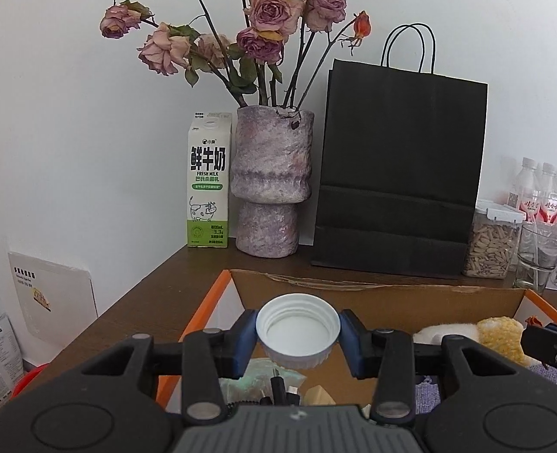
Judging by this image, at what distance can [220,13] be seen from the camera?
0.53 metres

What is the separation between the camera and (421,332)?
10.10 inches

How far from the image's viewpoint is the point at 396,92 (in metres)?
0.44

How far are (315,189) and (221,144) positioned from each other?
0.18 metres

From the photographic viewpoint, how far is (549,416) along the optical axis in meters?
0.04

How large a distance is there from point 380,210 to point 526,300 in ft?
0.86

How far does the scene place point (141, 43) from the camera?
0.58 meters

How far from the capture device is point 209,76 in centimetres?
57.7

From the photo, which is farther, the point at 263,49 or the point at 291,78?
the point at 291,78

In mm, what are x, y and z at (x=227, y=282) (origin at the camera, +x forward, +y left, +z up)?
(285, 46, -50)

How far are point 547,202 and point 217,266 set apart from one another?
2.084 ft

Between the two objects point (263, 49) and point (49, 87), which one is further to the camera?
point (49, 87)

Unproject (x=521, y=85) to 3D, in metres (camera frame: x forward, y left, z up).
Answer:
(0.466, -0.482, 0.292)

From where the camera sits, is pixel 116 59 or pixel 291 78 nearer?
pixel 291 78

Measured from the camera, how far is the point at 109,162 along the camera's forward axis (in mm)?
660

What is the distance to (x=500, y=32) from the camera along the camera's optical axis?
17.52 inches

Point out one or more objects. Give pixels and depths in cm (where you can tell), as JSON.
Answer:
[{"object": "brown table", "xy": [163, 293], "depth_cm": 39.2}, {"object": "white screw cap", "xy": [297, 330]}, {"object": "yellow-and-white plush", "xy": [496, 330], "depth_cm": 22.1}, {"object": "cardboard box", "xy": [371, 293], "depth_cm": 29.4}, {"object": "pale green packet", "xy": [259, 380], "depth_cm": 18.0}]

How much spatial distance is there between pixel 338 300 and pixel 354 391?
0.09 meters
